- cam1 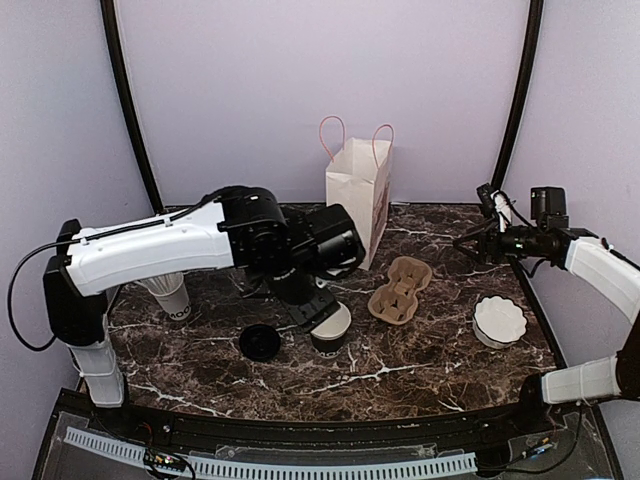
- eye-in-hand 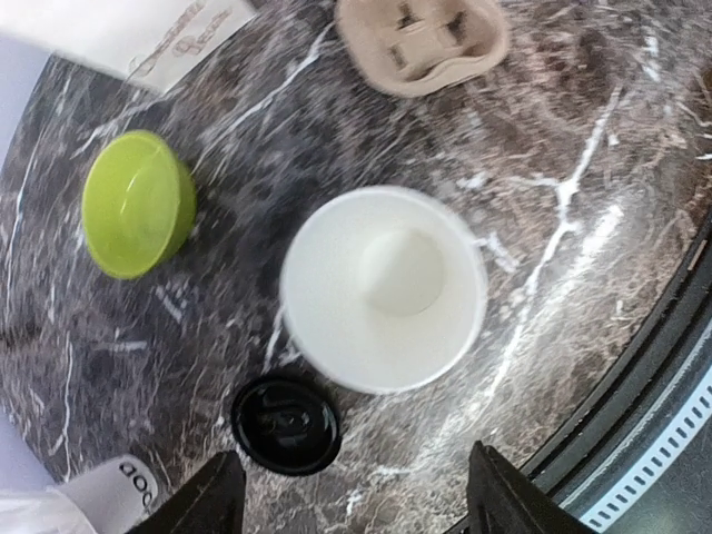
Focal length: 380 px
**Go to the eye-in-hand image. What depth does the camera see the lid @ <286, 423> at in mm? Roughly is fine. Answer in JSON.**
{"answer_mm": 287}

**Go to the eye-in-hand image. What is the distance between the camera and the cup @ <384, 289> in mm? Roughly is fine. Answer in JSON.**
{"answer_mm": 162}

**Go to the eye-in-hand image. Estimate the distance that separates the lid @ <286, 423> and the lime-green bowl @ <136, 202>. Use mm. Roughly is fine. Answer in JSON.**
{"answer_mm": 228}

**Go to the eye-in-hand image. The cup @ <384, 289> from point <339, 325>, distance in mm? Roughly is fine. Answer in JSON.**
{"answer_mm": 25}

